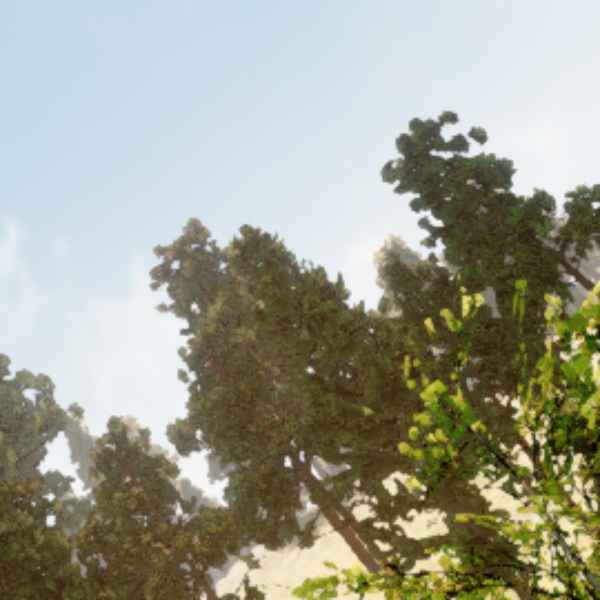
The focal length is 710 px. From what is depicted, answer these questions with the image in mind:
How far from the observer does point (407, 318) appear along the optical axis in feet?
161

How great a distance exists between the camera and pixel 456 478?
139 feet

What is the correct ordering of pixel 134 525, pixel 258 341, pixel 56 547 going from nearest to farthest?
1. pixel 56 547
2. pixel 134 525
3. pixel 258 341

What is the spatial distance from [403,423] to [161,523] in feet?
56.5

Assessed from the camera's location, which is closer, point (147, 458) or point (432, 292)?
point (432, 292)

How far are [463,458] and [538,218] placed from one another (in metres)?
13.7

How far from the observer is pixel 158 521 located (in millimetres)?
50095

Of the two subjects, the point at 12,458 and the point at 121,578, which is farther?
the point at 12,458

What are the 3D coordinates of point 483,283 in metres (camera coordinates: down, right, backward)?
(-0.96, 10.72, -47.78)

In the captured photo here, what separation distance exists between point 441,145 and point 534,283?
11.9m

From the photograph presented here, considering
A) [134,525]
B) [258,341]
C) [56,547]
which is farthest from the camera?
[258,341]

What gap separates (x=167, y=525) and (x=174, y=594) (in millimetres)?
4990

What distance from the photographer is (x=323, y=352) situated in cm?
5176

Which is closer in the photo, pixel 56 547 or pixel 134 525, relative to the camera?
pixel 56 547

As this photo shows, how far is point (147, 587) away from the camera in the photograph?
4385 centimetres

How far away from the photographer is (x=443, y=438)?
57.9 feet

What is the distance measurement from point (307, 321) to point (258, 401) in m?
10.2

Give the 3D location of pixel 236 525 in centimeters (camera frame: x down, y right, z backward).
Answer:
(1455, -435, -4585)

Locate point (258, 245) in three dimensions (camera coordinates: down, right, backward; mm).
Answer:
(-3839, -3327, -51971)

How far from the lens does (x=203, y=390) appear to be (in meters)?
51.6

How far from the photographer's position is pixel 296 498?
162 ft

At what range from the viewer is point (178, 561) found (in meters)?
48.2

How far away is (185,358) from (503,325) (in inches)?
855
